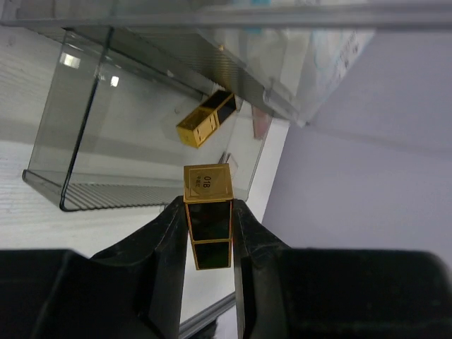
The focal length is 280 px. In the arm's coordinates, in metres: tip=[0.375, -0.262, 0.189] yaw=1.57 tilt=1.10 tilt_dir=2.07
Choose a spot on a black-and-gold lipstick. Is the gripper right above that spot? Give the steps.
Black-and-gold lipstick: at (207, 185)
Going straight down, the gripper lands at: (46, 149)
Gap right in the picture: about -0.010 m (measured parallel to the ground, though from here the point appears right of the landing spot)
Gap up in the picture: about 0.017 m (measured parallel to the ground, though from here the point appears below the landing spot)
Picture right, in the arm's axes = (cos(yaw), sin(yaw)) = (cos(1.57), sin(1.57)) = (0.001, 1.000)
Picture up, in the arm's axes = (-sin(yaw), cos(yaw)) = (-1.000, 0.001)
Move = gap right * picture right + gap up * picture up = -0.010 * (0.001, 1.000) + 0.017 * (-1.000, 0.001) = (-0.017, -0.010) m
New position = tip + move = (0.375, -0.262) + (-0.017, -0.010) = (0.358, -0.272) m
Length of the move = sqrt((-0.017)^2 + (-0.010)^2) = 0.01972 m
Lined up (within 0.02 m)? 0.01972 < 0.02, so yes
